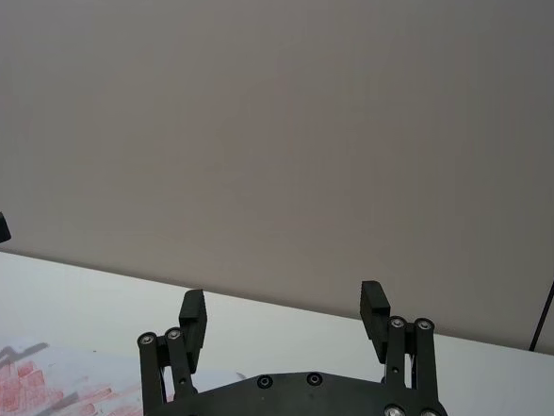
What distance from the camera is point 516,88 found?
0.334m

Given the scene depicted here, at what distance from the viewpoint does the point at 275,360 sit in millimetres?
365

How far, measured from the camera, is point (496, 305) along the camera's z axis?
1.366 feet

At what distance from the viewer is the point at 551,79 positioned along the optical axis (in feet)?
1.072

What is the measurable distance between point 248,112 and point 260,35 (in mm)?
78

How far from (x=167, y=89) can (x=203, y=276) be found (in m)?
0.234

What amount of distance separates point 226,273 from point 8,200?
0.327 metres

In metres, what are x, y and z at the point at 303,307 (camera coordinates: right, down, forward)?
(0.034, 0.124, 0.467)

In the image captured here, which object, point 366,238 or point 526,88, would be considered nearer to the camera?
point 526,88

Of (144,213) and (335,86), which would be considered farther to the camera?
(144,213)

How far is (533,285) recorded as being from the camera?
399 mm

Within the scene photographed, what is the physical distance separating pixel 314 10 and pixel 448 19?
12.3cm

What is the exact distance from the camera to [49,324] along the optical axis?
15.24 inches

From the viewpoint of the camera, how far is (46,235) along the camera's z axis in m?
0.516

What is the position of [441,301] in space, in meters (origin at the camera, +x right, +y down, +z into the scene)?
(0.190, 0.108, 0.428)

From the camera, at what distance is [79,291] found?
436 mm

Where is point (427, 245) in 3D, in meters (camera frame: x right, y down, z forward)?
(0.164, 0.041, 0.404)

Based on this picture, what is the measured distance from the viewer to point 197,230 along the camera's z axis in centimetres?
45.9

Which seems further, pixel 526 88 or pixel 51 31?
pixel 51 31

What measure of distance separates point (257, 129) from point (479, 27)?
228 millimetres

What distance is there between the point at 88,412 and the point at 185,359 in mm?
251
